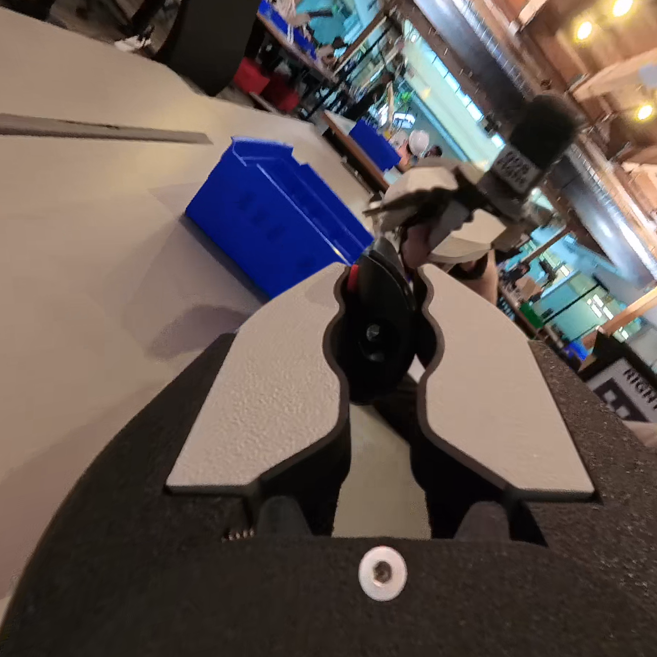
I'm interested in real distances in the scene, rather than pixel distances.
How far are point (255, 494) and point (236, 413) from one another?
0.02 meters

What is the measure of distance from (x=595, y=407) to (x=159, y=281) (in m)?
0.35

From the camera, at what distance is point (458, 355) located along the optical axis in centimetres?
8.7

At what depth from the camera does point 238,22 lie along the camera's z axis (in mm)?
1317

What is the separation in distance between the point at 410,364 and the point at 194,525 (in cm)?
6.3

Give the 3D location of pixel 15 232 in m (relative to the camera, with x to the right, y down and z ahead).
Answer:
(-0.201, -0.068, 0.293)

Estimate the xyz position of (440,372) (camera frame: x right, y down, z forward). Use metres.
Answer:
(0.025, 0.009, 0.083)

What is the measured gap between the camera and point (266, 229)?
0.44m

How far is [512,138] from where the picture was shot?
303 mm

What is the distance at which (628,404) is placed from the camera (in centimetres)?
74.6

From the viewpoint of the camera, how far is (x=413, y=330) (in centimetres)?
10.5

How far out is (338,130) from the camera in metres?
1.84

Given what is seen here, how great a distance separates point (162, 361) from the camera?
0.31 metres

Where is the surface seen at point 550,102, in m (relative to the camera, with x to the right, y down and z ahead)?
(0.170, -0.174, 0.267)

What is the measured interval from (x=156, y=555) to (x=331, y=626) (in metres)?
0.03

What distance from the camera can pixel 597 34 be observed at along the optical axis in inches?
153.42
